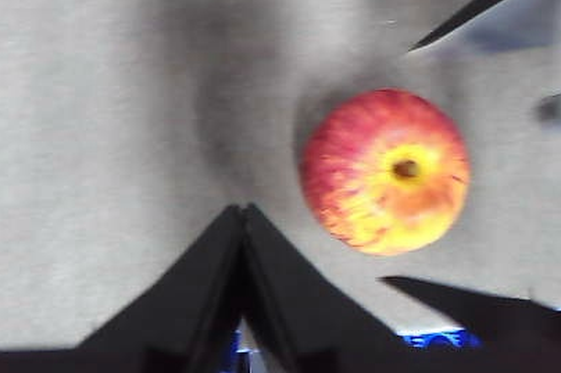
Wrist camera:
<question>Tell me if the apple is wider than 96 millimeters.</question>
<answer>No</answer>
